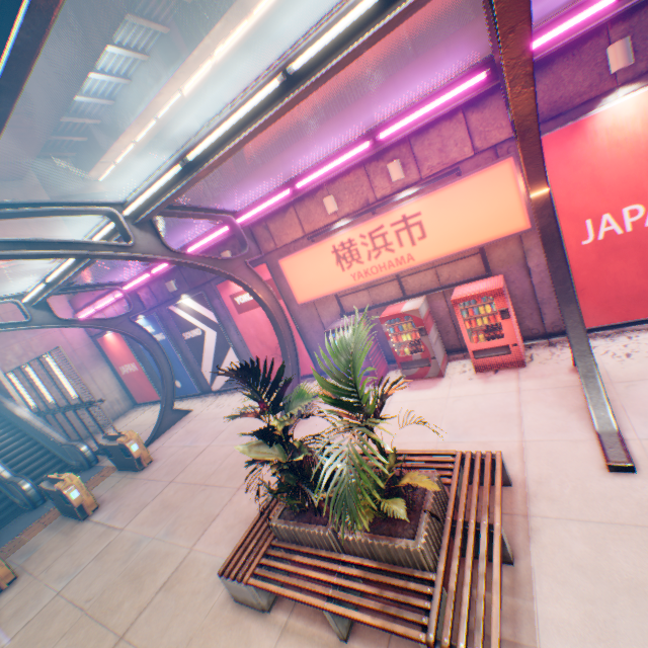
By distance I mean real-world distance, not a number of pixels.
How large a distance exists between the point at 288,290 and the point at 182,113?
1845cm

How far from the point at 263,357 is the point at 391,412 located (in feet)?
20.5

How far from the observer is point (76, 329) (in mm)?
18203

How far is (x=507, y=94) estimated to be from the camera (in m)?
4.51

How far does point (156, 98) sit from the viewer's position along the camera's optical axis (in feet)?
52.0

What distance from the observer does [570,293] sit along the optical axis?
603 centimetres

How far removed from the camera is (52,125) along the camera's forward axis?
47.5 ft

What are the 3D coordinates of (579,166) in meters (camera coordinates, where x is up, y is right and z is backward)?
(3.10, 5.04, -6.39)

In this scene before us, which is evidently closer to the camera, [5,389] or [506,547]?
[506,547]

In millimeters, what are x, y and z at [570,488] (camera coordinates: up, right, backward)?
(-2319, 3475, -4566)

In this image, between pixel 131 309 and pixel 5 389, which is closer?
pixel 131 309

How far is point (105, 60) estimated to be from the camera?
14297mm

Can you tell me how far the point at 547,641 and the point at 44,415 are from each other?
19771 millimetres

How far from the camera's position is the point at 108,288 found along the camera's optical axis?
1288 cm

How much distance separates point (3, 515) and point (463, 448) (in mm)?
16482

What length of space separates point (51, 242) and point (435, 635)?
306 inches

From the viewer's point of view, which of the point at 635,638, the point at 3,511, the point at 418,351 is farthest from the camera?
the point at 3,511

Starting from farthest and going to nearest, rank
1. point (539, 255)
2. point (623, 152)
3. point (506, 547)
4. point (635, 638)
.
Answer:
point (539, 255) → point (623, 152) → point (506, 547) → point (635, 638)

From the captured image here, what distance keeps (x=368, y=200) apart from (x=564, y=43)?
4496 mm

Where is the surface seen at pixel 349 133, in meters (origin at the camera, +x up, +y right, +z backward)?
(4.80, 0.65, -8.14)

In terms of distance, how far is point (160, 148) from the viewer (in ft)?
120

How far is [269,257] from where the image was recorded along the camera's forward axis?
35.4ft

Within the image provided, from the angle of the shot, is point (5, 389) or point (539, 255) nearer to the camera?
point (539, 255)
